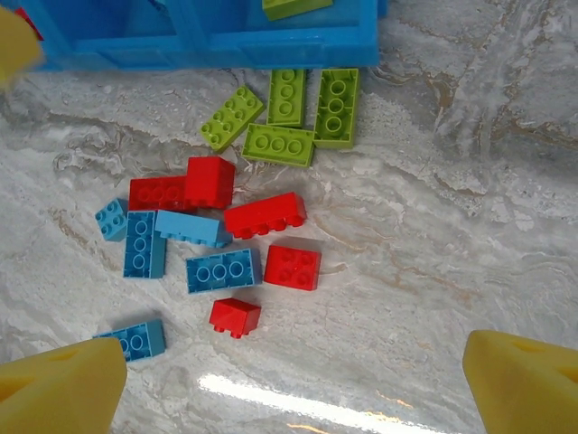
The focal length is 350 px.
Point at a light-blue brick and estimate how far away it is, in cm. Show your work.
Location: (195, 230)
Endpoints: (156, 222), (231, 236)
Span in pixels = sqrt((231 - 156)**2 + (236 - 222)**2) = 76 px
True span ~ 6.9 cm
Depth = focal length * true span / span in pixels = 350 * 6.9 / 76 = 31.8 cm
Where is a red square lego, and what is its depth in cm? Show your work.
Location: (292, 267)
Endpoints: (267, 263), (318, 272)
Span in pixels = sqrt((318 - 267)**2 + (272 - 263)**2) = 52 px
True span ~ 4.5 cm
Depth = focal length * true span / span in pixels = 350 * 4.5 / 52 = 30.3 cm
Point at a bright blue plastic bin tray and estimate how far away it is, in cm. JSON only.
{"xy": [93, 35], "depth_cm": 36.2}
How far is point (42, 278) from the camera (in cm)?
39.1
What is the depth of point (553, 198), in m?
0.258
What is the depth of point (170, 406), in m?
0.326
